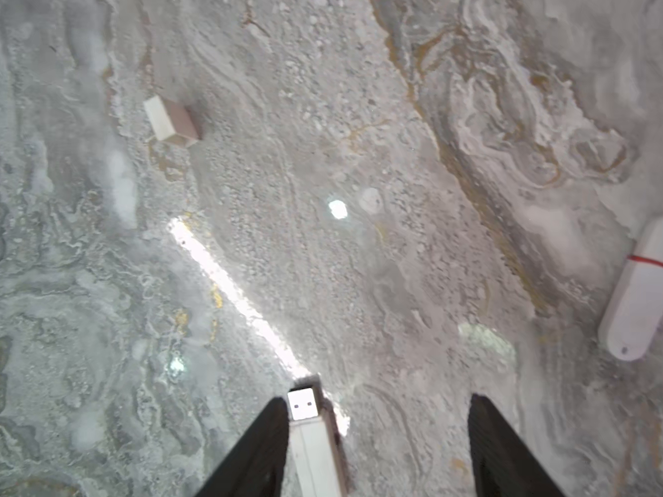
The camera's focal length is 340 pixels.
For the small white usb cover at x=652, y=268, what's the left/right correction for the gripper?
4.3 in to the right
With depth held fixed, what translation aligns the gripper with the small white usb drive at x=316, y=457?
1.1 in to the left and 2.5 in down
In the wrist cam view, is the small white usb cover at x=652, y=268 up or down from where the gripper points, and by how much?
0.5 in up
